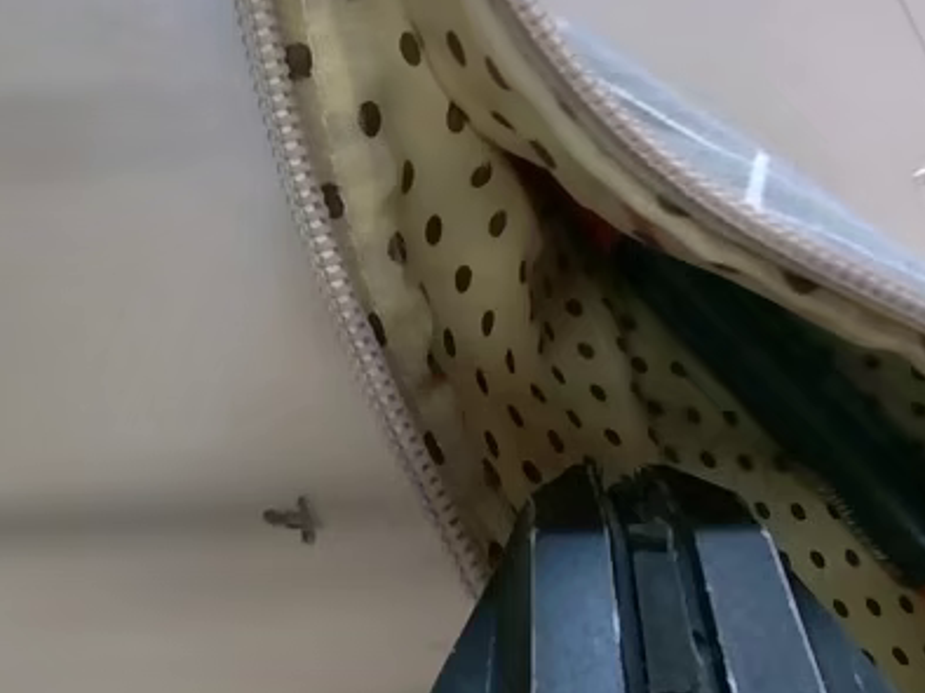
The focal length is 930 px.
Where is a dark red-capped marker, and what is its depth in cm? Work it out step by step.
Pixel: (841, 485)
Endpoints: (771, 436), (840, 372)
Apparent size = sqrt((840 - 771)**2 + (436 - 372)**2) = 94 px
Real size ~ 1.3 cm
Distance = focal length * real size / apparent size = 930 * 1.3 / 94 = 12.9 cm
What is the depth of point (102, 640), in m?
0.130
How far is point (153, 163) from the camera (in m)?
0.165
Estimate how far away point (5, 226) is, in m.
0.150
